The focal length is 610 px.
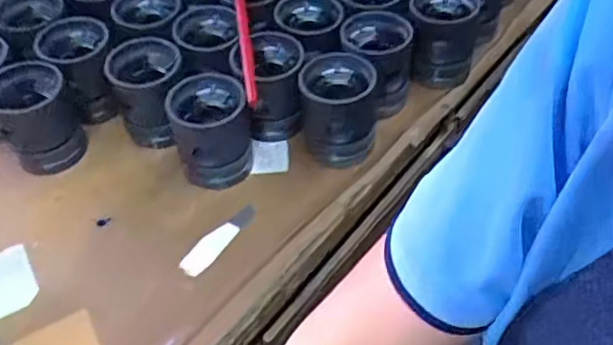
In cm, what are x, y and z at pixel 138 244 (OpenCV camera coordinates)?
(-21.0, 9.0, 76.4)

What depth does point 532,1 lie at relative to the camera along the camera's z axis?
3.233ft

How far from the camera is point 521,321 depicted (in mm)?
273

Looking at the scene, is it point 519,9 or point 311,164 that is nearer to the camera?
point 311,164

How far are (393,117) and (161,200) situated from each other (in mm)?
326

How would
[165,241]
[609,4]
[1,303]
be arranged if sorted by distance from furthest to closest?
[165,241], [1,303], [609,4]

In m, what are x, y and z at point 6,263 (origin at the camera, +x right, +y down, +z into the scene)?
(-0.347, 0.105, 0.708)

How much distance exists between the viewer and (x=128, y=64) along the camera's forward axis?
0.845m

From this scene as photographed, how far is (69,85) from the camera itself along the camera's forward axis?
0.824 m

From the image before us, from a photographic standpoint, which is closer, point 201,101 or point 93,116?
point 201,101

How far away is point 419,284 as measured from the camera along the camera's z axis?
0.287m

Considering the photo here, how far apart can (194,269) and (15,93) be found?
34.5cm

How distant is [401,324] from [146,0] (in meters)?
0.736

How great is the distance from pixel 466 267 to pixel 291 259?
1.473 ft

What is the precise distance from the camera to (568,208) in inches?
9.27

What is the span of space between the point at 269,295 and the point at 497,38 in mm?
542

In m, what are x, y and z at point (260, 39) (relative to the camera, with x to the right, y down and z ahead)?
(-0.063, -0.185, 0.850)

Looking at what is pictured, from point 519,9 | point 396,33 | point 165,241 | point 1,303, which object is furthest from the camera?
point 519,9

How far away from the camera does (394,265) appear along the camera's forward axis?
0.297 metres

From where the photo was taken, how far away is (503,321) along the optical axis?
283mm

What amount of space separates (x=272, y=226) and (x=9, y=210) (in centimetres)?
35.3

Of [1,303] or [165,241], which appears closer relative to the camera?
[1,303]

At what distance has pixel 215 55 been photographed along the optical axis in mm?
797
